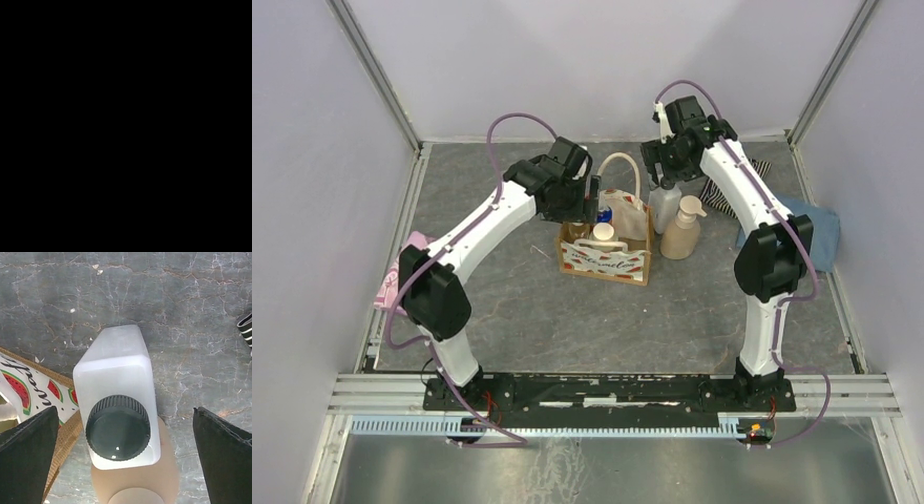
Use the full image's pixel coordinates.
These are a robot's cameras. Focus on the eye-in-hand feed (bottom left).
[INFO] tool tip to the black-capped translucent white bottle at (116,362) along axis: 1.6cm
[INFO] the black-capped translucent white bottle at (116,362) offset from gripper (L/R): 0.5cm to the left
